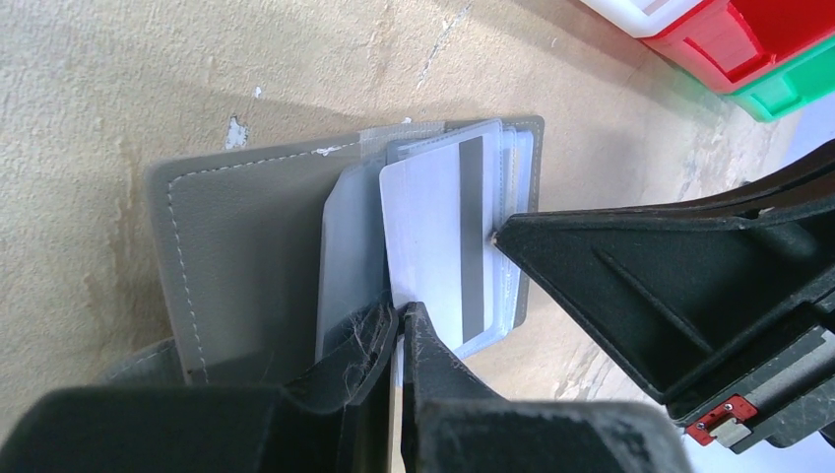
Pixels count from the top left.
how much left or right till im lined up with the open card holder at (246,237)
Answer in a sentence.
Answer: Taken left-right from the claw, the open card holder at (246,237) is located 0.041 m to the left.
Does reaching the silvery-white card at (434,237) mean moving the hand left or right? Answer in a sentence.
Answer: Measured against the claw, the silvery-white card at (434,237) lies right.
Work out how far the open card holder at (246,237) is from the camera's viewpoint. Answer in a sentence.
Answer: From the lens, the open card holder at (246,237) is about 0.117 m away.
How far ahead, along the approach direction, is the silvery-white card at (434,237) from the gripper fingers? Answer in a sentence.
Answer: Looking down the gripper's axis, the fingertips are behind the silvery-white card at (434,237) by 0.021 m.
